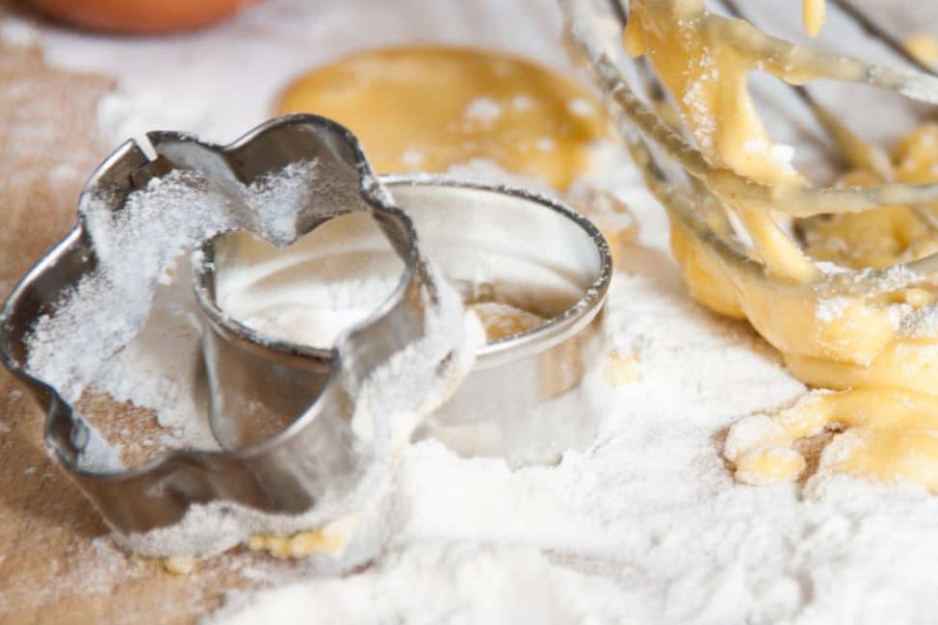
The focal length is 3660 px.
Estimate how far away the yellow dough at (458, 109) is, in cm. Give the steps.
Edges: (278, 95), (601, 128)
Actual size parallel to the image plane: about 3.3 cm
Size in the image = sqrt((601 - 278)^2 + (128 - 95)^2) = 325 px
Distance from the camera = focal length * actual size / size in the image = 3660 * 3.3 / 325 = 37.2 cm
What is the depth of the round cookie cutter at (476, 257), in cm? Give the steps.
Edges: (192, 281), (612, 281)
Actual size parallel to the image plane: about 3.7 cm
Size in the image = 612 - 192 = 420 px
Distance from the camera = focal length * actual size / size in the image = 3660 * 3.7 / 420 = 32.2 cm
